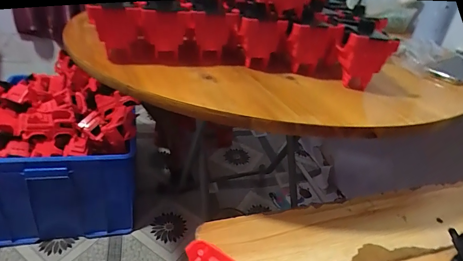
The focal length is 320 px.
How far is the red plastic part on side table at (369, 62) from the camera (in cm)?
53.6
